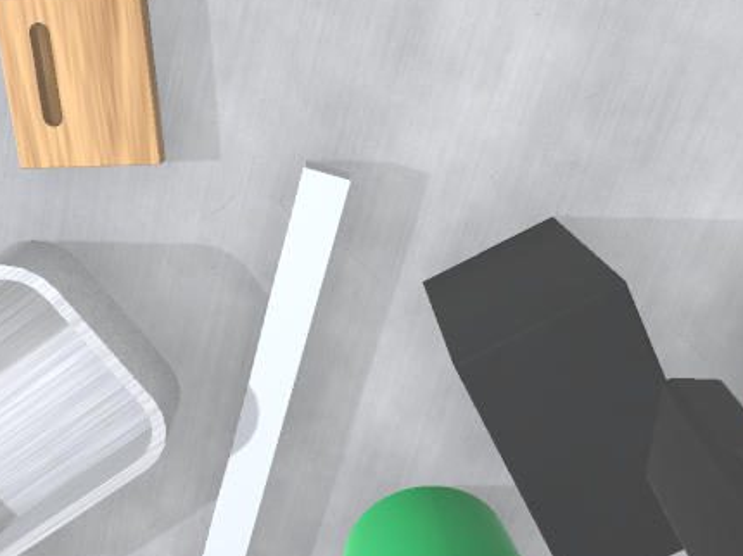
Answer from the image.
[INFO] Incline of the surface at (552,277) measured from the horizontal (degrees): 90
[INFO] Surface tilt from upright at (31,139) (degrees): 90
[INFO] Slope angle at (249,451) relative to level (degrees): 0
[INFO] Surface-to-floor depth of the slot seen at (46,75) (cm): 1.0
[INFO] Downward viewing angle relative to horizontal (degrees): 73
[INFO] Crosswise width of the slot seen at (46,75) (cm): 0.7
